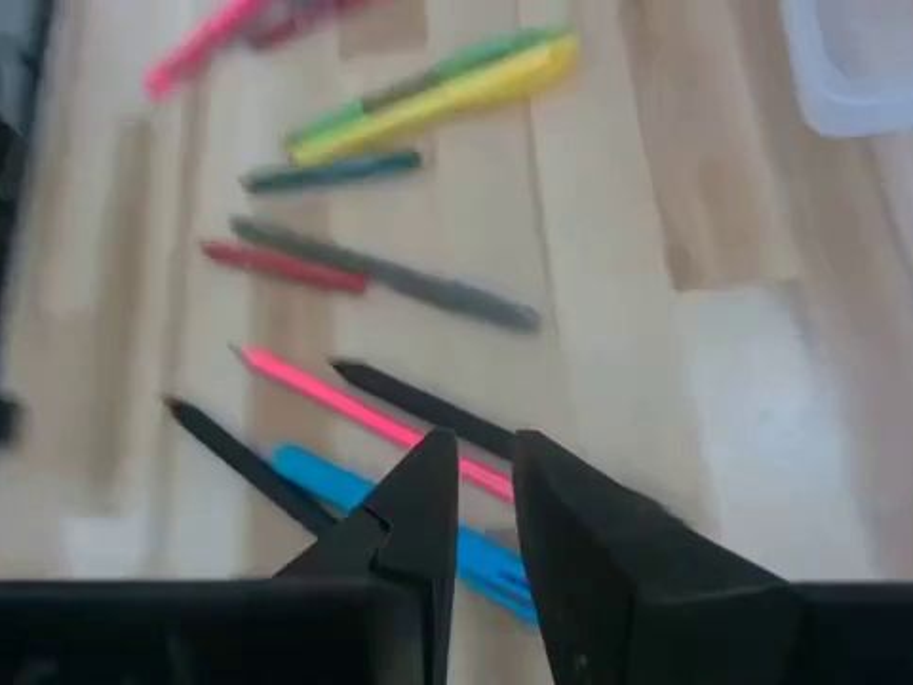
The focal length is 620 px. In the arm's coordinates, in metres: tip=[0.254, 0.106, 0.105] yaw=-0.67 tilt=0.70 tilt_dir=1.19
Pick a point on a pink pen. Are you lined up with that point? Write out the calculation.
Pink pen: at (303, 383)
Where the gripper would land if lowered vertically: (536, 499)
Offset right in the image: about -0.094 m
Offset up in the image: about 0.049 m
Image right, in the arm's axes = (cos(yaw), sin(yaw)) = (cos(-0.67), sin(-0.67)) = (0.784, -0.621)
Image up, in the arm's axes = (-sin(yaw), cos(yaw)) = (0.621, 0.784)
Move = offset right * image right + offset up * image up = -0.094 * (0.784, -0.621) + 0.049 * (0.621, 0.784) = (-0.043, 0.097) m
New position = tip + move = (0.254, 0.106) + (-0.043, 0.097) = (0.211, 0.203) m
Distance to move = sqrt((-0.043)^2 + 0.097^2) = 0.106 m
Lined up (within 0.02 m)? 0.106 >= 0.02, so no
